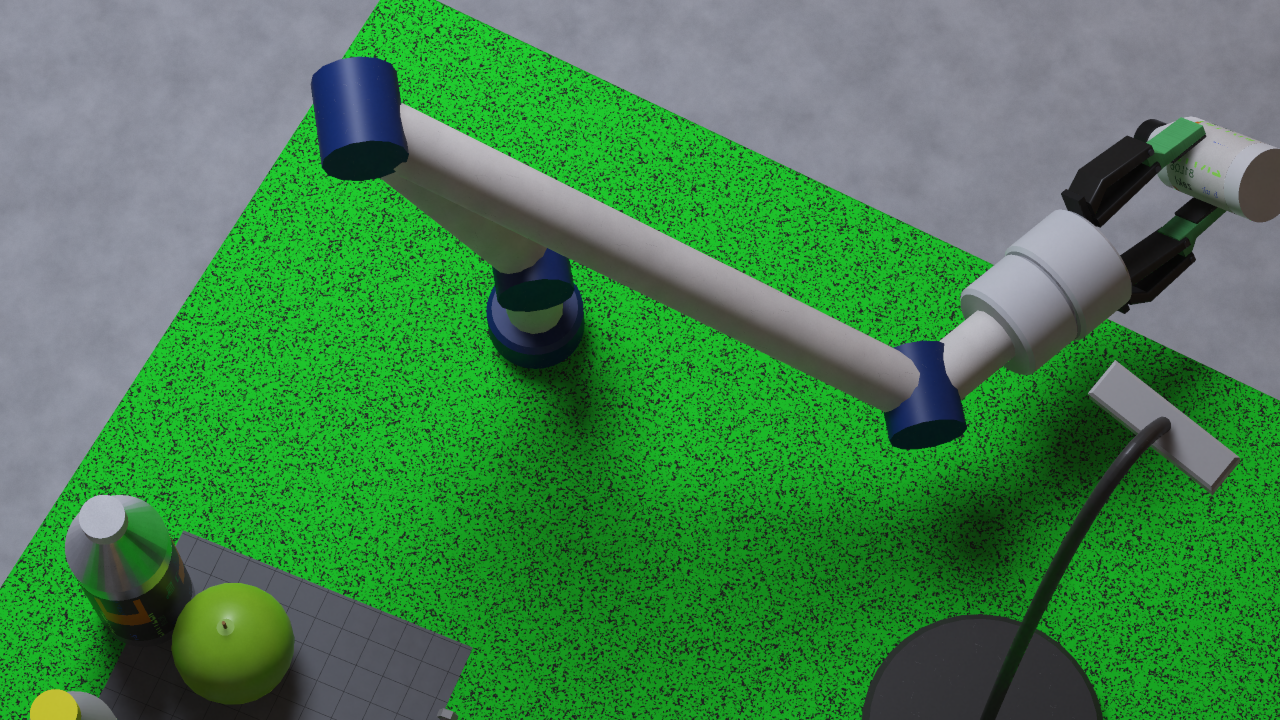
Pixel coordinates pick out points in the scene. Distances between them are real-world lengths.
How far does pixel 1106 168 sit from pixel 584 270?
39.8 centimetres

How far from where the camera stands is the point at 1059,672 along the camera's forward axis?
202.4 centimetres

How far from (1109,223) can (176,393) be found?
1.289 metres

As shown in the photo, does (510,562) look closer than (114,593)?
No

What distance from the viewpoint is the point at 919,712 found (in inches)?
79.29

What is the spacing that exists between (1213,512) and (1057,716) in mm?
198

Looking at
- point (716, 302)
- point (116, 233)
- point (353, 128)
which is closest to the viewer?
point (353, 128)

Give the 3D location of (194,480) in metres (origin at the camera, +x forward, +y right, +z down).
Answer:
(2.100, -0.321, 0.087)

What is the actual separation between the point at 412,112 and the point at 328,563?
412mm

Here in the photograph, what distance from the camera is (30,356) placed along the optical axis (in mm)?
3041

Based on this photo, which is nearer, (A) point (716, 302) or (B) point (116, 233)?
(A) point (716, 302)

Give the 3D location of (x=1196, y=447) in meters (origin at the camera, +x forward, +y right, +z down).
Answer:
(1.664, 0.317, 0.050)

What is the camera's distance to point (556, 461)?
210.4 cm

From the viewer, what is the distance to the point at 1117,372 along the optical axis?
167.9 cm

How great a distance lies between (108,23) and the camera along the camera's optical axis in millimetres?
3190

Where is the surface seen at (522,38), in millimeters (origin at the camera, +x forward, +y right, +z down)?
(3180, -128, -350)

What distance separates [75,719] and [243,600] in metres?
0.188

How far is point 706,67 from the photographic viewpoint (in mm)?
3165

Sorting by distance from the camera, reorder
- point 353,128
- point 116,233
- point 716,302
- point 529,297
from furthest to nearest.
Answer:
1. point 116,233
2. point 529,297
3. point 716,302
4. point 353,128

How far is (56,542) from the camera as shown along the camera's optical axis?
208.3cm

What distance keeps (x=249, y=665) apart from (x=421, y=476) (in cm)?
20.5

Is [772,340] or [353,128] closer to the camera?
[353,128]

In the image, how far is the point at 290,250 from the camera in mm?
2169
